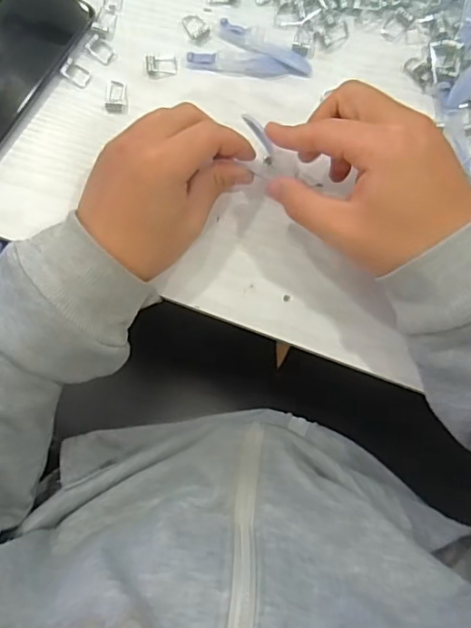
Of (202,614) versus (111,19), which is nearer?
(202,614)

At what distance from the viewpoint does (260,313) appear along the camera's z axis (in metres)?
0.389

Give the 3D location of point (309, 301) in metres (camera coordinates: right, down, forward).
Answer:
(0.051, -0.010, 0.392)

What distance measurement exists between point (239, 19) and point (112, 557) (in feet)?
1.307

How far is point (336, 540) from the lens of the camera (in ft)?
1.321

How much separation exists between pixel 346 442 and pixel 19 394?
0.889 feet

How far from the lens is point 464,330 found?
0.317 meters

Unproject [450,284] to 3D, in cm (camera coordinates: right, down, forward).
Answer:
(11.6, -1.8, 30.7)

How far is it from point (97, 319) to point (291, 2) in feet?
0.924

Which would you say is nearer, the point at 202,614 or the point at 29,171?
the point at 202,614

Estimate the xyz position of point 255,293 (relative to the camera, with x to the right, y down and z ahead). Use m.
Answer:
(0.013, -0.016, 0.390)

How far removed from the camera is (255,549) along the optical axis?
380mm

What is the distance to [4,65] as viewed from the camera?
1.303ft

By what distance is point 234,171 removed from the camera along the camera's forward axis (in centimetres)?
37.4

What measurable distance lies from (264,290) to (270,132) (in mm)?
109

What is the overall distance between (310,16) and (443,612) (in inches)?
16.63

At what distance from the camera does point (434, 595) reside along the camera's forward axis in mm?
381

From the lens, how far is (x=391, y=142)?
0.300 m

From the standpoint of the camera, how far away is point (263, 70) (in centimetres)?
40.1

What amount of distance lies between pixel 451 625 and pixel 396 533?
6.0 cm
